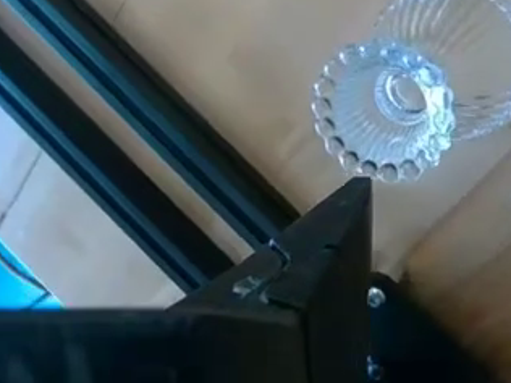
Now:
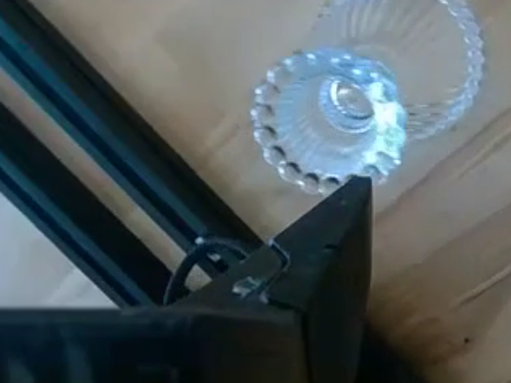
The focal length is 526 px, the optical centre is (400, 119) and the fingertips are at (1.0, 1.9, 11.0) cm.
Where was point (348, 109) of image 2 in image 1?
[402, 104]
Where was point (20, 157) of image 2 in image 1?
[117, 176]
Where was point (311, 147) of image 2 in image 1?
[368, 138]
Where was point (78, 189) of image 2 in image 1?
[165, 204]
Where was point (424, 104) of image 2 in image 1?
[476, 96]
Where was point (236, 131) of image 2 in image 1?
[305, 142]
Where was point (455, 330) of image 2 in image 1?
out of view
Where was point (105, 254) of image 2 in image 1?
[191, 263]
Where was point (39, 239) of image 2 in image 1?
[138, 252]
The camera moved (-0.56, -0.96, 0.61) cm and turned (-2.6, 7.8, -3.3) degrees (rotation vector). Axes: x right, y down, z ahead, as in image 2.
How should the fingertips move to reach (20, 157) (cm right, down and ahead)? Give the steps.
Same point in image 1: (117, 176)
Lens distortion: small
With the camera's turn undone = (117, 176) rotated by (2.6, -7.8, 3.3) degrees = (15, 136)
Shift in y = 136 - 157 = -21 px
Pixels from centre = 136 - 119 = 17 px
Depth = (focal length × move down - pixels from centre × move ahead) / shift = (526 × (-0.96) - 17 × 0.61) / (-21) = (-504.96 - 10.37) / (-21) = -515.33 / (-21) = 24.5 cm
Right of the camera ≈ -18.0 cm
Down from the camera ≈ 1.8 cm
Offset = (right, down, depth) - fingertips = (-18.0, 1.8, 24.5) - (1.0, 1.9, 11.0) = (-19.0, -0.1, 13.5) cm
Between the fingers? no
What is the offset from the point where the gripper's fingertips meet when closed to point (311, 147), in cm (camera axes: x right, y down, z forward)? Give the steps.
Same point in image 1: (368, 138)
Lens distortion: small
With the camera's turn undone = (368, 138) rotated by (2.6, -7.8, 3.3) degrees = (295, 110)
Shift in y = 110 - 147 = -37 px
Pixels from centre = 110 - 119 = -9 px
Depth = (focal length × move down - pixels from centre × move ahead) / shift = (526 × (-0.96) - (-9) × 0.61) / (-37) = (-504.96 - (-5.49)) / (-37) = -499.47 / (-37) = 13.5 cm
Right of the camera = (x - centre x) × depth / focal length = (311 - 400) × 13.5 / 526 = -2.3 cm
Down from the camera = (y - centre y) × depth / focal length = (147 - 119) × 13.5 / 526 = 0.7 cm
Offset = (right, down, depth) - fingertips = (-2.3, 0.7, 13.5) - (1.0, 1.9, 11.0) = (-3.3, -1.2, 2.5) cm
Between the fingers? no
